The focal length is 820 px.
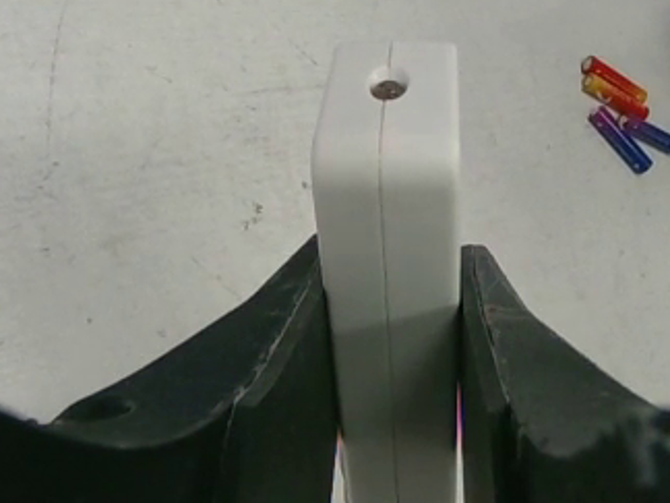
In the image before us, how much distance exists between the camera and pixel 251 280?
30.1 centimetres

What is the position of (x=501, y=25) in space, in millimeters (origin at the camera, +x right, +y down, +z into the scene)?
(87, -119, 413)

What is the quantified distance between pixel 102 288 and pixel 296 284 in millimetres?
170

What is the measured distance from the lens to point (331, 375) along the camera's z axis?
0.13m

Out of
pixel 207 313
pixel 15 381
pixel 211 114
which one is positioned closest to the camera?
pixel 15 381

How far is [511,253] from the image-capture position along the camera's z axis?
1.200 ft

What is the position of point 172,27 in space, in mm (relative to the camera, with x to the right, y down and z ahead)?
(-63, -87, 317)

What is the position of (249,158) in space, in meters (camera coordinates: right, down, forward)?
(-0.032, -0.036, 0.316)

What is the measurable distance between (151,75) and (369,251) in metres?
0.22

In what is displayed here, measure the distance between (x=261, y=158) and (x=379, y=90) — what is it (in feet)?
0.68

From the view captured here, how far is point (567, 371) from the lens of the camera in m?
0.09

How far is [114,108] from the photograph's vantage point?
29.6cm

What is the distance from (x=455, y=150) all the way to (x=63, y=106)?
0.22 meters

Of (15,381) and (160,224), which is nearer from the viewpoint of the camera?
(15,381)

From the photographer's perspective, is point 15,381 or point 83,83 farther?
point 83,83

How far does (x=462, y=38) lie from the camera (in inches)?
15.58

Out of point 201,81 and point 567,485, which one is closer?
point 567,485

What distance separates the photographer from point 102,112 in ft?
0.96

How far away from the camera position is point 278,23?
0.34m

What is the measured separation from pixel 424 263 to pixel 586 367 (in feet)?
0.09

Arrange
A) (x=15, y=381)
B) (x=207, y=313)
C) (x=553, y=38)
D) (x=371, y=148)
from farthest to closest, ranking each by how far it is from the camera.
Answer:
(x=553, y=38) > (x=207, y=313) > (x=15, y=381) > (x=371, y=148)

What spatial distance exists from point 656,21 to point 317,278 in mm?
450

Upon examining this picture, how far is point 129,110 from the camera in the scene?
0.978 feet
